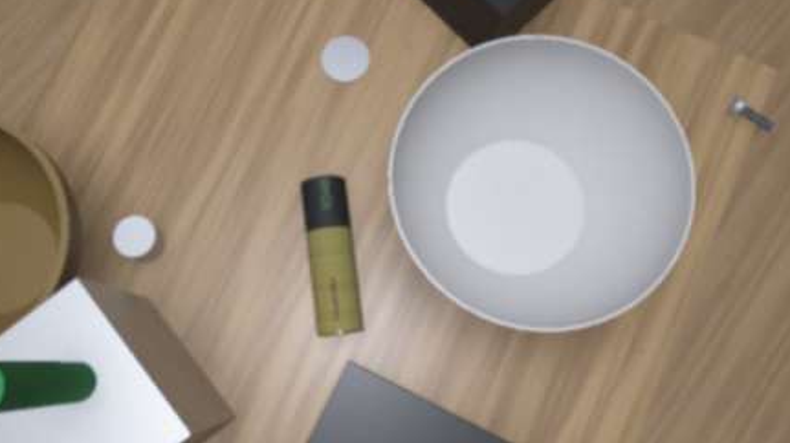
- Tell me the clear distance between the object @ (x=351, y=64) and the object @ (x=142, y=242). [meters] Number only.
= 0.108
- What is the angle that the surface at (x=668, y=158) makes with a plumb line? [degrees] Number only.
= 16
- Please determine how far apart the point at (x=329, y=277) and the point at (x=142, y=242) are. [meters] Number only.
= 0.085
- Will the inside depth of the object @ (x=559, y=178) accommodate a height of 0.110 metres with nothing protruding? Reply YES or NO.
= NO
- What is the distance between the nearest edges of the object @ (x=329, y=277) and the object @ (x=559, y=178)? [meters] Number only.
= 0.029
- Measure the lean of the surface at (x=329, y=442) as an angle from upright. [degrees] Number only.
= 90
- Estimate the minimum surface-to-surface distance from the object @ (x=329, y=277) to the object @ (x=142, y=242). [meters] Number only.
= 0.066
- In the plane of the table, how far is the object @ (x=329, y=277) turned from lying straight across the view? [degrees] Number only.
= 82
